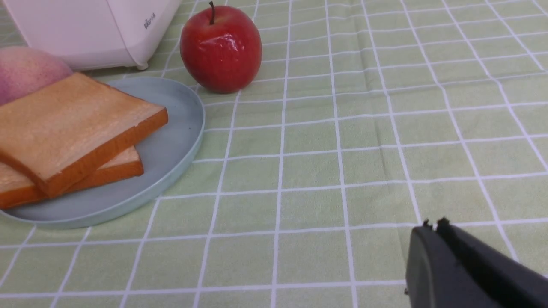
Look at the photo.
**What is the depth value of the round light blue plate @ (180, 128) in centimeters?**
36.1

**Give me the depth of pixel (420, 75). Give it in centimeters.**
37.2

**Out of pixel (366, 205) and pixel (243, 128), which is closer in?**
pixel (366, 205)

